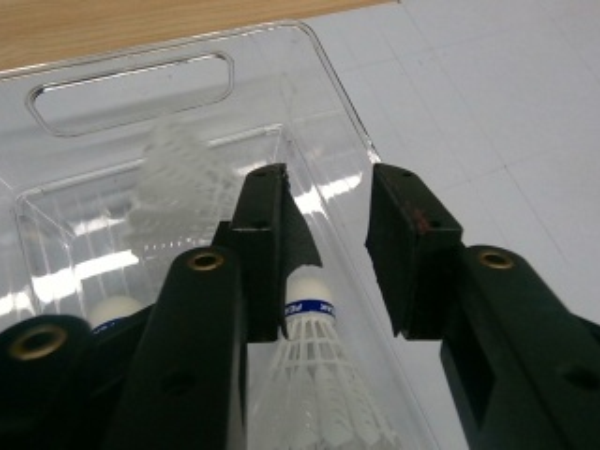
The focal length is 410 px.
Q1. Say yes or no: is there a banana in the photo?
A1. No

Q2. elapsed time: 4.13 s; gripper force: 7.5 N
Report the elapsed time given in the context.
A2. 4.13 s

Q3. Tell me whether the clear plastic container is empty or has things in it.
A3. It has things in it

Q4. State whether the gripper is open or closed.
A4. Open

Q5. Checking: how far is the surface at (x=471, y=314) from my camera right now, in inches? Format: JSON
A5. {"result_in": 2.8}

